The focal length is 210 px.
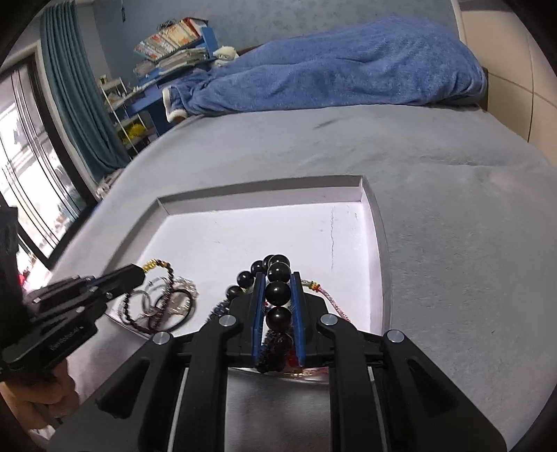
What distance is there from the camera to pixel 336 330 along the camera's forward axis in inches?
2.81

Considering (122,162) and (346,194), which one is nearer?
(346,194)

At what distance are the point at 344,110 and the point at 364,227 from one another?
19.78 inches

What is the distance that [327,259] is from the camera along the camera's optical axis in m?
0.19

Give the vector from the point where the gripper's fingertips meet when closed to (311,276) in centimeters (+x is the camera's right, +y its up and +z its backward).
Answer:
(2.9, -0.5, -5.0)

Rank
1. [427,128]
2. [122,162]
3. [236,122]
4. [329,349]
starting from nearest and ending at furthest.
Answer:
1. [329,349]
2. [427,128]
3. [236,122]
4. [122,162]

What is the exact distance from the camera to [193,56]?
0.88 m

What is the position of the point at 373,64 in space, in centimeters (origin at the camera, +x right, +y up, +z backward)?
(36.3, 61.2, -56.4)

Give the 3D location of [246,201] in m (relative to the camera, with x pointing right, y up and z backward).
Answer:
(-0.037, 0.034, -0.262)

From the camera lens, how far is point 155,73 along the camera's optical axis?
1.18 metres

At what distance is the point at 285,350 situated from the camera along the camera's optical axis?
0.11 meters

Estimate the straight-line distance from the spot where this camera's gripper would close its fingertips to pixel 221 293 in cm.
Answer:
8.3

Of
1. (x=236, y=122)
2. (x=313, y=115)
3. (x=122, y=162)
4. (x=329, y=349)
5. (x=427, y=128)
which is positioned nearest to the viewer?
(x=329, y=349)

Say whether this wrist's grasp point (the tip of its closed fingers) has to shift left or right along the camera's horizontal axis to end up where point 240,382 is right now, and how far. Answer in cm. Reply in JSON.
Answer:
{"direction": "left", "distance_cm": 2.7}

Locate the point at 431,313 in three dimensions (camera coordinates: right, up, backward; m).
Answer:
(0.122, -0.067, -0.125)

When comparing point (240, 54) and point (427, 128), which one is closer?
point (427, 128)

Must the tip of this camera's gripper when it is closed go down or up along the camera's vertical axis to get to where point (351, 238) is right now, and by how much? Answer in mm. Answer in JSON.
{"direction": "up", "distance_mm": 27}

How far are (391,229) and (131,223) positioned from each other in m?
0.42

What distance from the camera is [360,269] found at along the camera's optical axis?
0.17 m

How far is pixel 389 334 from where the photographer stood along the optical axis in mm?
66

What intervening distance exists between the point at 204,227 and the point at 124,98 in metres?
1.57

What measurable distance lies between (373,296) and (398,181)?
0.18 metres

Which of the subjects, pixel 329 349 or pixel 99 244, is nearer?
pixel 329 349

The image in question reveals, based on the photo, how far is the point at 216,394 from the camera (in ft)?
0.14

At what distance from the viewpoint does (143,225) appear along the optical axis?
26.8 cm

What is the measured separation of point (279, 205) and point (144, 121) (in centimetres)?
222.7

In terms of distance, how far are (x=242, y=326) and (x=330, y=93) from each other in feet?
2.64
